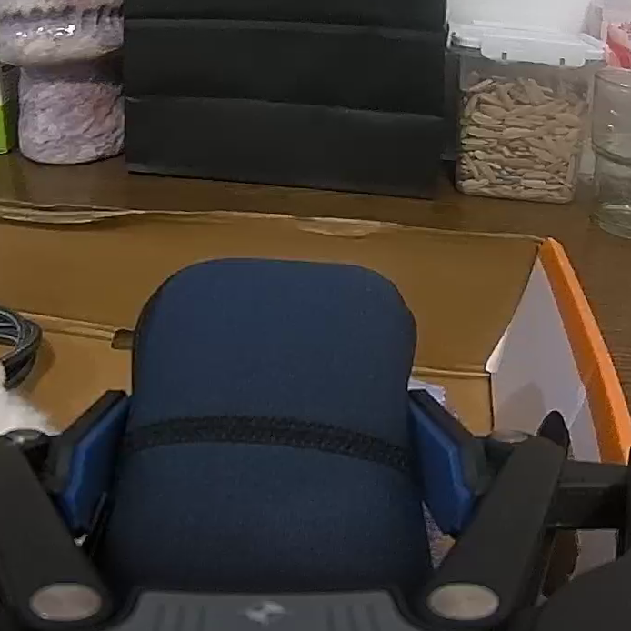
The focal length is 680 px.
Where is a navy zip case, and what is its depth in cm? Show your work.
Pixel: (272, 406)
Endpoints: (126, 425), (411, 425)
Apparent size = 411 - 126 = 285 px
True size: about 5.5 cm
Depth = focal length * true size / apparent size = 680 * 5.5 / 285 = 13.1 cm
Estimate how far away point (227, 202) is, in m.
0.501
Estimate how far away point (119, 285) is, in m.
0.313
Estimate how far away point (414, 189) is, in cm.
50.2
